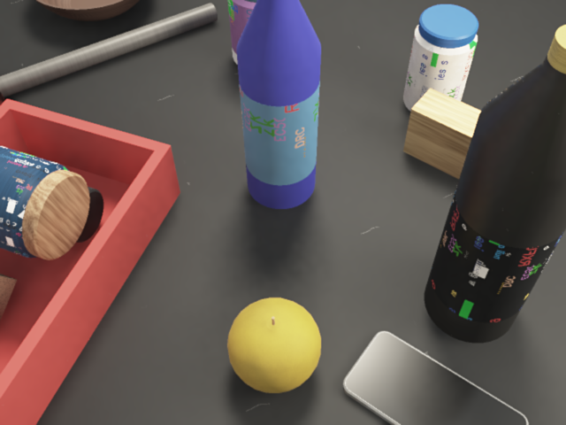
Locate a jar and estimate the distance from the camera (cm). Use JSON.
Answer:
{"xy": [40, 205], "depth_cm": 54.7}

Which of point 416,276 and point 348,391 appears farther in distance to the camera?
point 416,276

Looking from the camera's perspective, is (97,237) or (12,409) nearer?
(12,409)

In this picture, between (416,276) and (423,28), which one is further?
(423,28)

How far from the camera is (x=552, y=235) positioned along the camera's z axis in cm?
48.1

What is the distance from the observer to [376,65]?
856mm

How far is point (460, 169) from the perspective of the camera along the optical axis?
0.722 meters

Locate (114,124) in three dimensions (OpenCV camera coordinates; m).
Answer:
(-0.205, -0.107, 0.793)

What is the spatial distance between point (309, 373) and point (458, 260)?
15.6 centimetres

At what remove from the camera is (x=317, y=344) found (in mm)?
551

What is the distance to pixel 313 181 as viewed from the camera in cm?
71.1

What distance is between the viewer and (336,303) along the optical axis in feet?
2.089

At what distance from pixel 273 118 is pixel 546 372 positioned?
13.37 inches

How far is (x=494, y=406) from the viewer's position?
1.846 ft

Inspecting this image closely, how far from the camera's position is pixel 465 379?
57.9 cm

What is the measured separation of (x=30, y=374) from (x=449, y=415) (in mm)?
353

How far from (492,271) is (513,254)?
2.8cm

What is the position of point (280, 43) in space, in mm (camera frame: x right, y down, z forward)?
(-2, -142, 550)
